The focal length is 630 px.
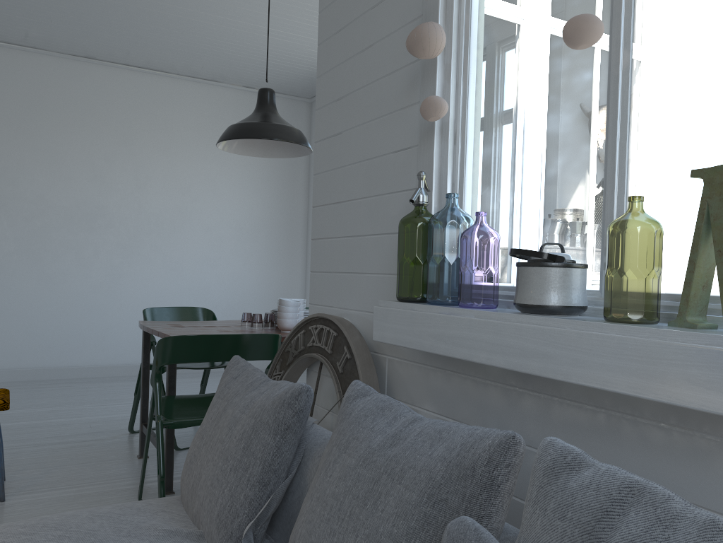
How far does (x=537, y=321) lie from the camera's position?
1.44 metres

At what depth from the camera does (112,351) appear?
7410 millimetres

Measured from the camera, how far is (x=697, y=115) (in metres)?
1.34

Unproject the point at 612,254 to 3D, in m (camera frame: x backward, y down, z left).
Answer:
(-7.74, -0.35, -3.10)

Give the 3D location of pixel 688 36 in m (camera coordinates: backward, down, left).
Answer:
(-1.37, -0.54, -0.71)

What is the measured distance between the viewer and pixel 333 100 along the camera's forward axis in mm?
2717

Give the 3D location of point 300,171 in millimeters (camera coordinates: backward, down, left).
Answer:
(-8529, -1516, 832)

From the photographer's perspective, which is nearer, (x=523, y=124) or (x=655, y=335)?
(x=655, y=335)

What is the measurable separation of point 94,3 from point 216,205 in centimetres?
282

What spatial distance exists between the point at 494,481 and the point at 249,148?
3.78 metres

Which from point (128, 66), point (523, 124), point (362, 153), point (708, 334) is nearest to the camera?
point (708, 334)

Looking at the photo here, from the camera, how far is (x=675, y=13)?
4.58 ft

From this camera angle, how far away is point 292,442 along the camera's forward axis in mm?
1729

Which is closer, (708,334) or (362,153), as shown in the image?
(708,334)

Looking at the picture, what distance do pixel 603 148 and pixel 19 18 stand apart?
6.38 meters

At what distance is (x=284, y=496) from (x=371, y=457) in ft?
1.84

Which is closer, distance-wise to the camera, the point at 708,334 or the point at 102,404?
the point at 708,334

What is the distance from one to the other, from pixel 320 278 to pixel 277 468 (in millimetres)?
1207

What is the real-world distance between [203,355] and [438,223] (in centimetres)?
583

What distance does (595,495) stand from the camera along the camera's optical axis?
93cm

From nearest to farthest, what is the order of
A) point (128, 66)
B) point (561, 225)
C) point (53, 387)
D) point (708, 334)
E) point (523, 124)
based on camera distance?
point (708, 334), point (561, 225), point (523, 124), point (53, 387), point (128, 66)

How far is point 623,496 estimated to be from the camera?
910mm

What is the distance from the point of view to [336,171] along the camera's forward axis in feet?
8.79
